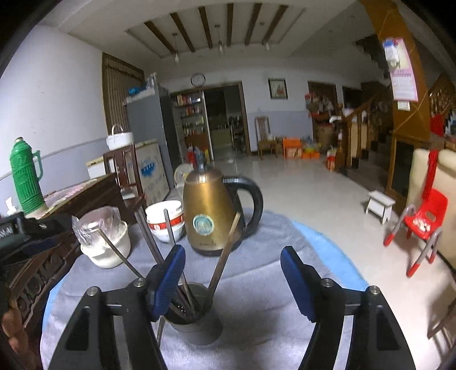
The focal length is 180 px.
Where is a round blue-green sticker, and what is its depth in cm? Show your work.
Location: (203, 224)
Edges: (192, 224), (214, 224)
Apparent size = 214 - 192 = 22 px
True size ~ 5.4 cm
Depth = focal length * true size / apparent size = 180 * 5.4 / 22 = 44.2 cm
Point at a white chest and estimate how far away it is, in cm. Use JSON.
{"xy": [152, 171], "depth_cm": 213.5}
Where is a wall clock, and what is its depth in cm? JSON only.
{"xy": [198, 79], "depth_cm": 364.4}
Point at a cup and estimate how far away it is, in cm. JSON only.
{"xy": [197, 327], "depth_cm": 19.2}
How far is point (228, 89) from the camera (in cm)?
400.8
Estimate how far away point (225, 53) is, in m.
3.095
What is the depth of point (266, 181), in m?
2.667
